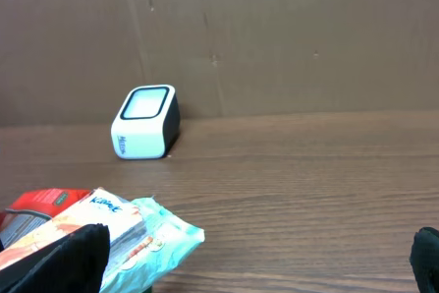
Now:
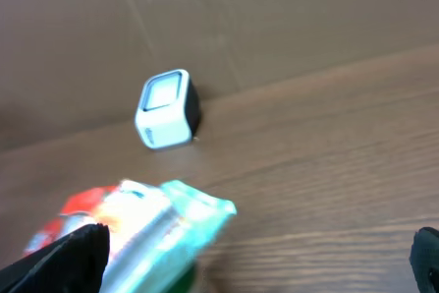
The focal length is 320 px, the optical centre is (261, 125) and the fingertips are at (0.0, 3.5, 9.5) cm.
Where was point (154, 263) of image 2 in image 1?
[114, 282]
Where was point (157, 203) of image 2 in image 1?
[129, 218]
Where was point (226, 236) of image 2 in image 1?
[185, 264]
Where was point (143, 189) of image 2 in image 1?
[116, 201]
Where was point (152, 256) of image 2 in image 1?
[114, 274]
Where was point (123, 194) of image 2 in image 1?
[94, 202]
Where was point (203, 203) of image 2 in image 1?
[175, 226]
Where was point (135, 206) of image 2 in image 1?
[104, 218]
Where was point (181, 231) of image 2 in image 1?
[147, 252]
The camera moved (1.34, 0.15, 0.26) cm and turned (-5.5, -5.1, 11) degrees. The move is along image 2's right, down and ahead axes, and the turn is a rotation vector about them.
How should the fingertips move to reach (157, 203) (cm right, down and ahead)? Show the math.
In image 1: (129, 218)
Lens distortion: small
Corrected for the turn = (129, 218) rotated by (5.5, 5.1, -11) degrees = (180, 203)
Shift in x = 180 - 157 = 23 px
Pixels from centre = 180 - 261 = -81 px
Depth = (focal length * move right - pixels from centre * move ahead) / shift = (320 * 1.34 - (-81) * 0.26) / 23 = (428.8 - (-21.06)) / 23 = 449.86 / 23 = 19.6 cm
Right of the camera = (x - centre x) * depth / focal length = (157 - 261) * 19.6 / 320 = -6.4 cm
Down from the camera = (y - centre y) * depth / focal length = (203 - 125) * 19.6 / 320 = 4.8 cm
Offset = (right, down, depth) - fingertips = (-6.4, 4.8, 19.6) - (0.0, 3.5, 9.5) = (-6.4, 1.3, 10.1) cm
Between the fingers? no
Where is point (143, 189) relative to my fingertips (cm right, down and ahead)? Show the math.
In image 1: (116, 201)
Lens distortion: small
Corrected for the turn = (116, 201) rotated by (5.5, 5.1, -11) degrees = (165, 189)
Shift in x = 165 - 143 = 22 px
Pixels from centre = 165 - 261 = -96 px
Depth = (focal length * move right - pixels from centre * move ahead) / shift = (320 * 1.34 - (-96) * 0.26) / 22 = (428.8 - (-24.96)) / 22 = 453.76 / 22 = 20.6 cm
Right of the camera = (x - centre x) * depth / focal length = (143 - 261) * 20.6 / 320 = -7.6 cm
Down from the camera = (y - centre y) * depth / focal length = (189 - 125) * 20.6 / 320 = 4.1 cm
Offset = (right, down, depth) - fingertips = (-7.6, 4.1, 20.6) - (0.0, 3.5, 9.5) = (-7.6, 0.6, 11.1) cm
Between the fingers? no
